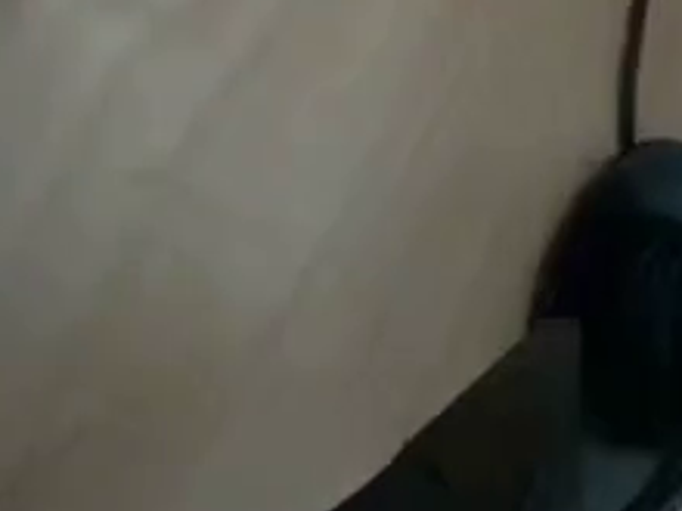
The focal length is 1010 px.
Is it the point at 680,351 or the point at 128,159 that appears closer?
the point at 128,159

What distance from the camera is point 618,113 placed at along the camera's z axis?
0.511 ft

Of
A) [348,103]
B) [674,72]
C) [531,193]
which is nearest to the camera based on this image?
[348,103]

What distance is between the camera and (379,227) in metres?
0.13

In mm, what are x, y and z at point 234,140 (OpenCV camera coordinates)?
(-11, -12, 113)

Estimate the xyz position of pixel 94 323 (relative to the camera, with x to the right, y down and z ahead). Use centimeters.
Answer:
(-2.2, 0.6, 10.5)

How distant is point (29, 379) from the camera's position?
0.10 metres

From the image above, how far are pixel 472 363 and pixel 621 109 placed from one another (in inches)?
1.98

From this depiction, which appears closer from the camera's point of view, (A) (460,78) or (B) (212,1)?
(B) (212,1)

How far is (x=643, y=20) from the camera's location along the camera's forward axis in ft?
0.52

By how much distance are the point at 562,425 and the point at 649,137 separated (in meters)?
0.10

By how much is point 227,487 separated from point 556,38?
7.7cm

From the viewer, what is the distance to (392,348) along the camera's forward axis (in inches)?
5.06

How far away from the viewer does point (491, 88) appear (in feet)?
0.45

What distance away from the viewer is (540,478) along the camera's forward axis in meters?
0.07

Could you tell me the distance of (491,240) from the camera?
5.44 inches

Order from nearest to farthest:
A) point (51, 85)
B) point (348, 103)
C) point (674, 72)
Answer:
point (51, 85)
point (348, 103)
point (674, 72)

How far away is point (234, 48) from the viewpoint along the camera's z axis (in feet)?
0.37

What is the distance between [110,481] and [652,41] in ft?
0.35

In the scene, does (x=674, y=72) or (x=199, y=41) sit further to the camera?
(x=674, y=72)

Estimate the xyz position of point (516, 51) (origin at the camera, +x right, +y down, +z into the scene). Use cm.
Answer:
(2.4, -2.9, 13.9)
